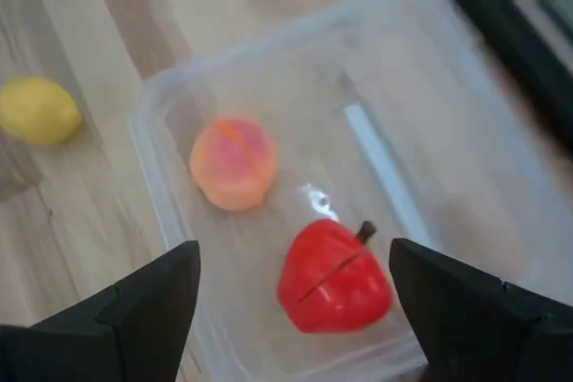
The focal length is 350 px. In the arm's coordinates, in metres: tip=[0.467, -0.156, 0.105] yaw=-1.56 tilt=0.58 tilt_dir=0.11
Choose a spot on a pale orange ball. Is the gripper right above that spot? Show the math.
Pale orange ball: pixel (235, 153)
Going straight down, the gripper lands at: (292, 258)
Error right in the image ≈ -0.030 m
Error up in the image ≈ 0.056 m
Image right, in the arm's axes = (cos(yaw), sin(yaw)) = (cos(-1.56), sin(-1.56)) = (0.011, -1.000)
Image up, in the arm's axes = (-sin(yaw), cos(yaw)) = (1.000, 0.011)
Move = error right × image right + error up × image up = -0.030 × (0.011, -1.000) + 0.056 × (1.000, 0.011) = (0.056, 0.031) m
Target = tip + move = (0.467, -0.156) + (0.056, 0.031) = (0.523, -0.125) m
Distance to move = √(0.056² + 0.031²) = 0.064 m
Lined up (within 0.02 m)? 0.064 ≥ 0.02, so no
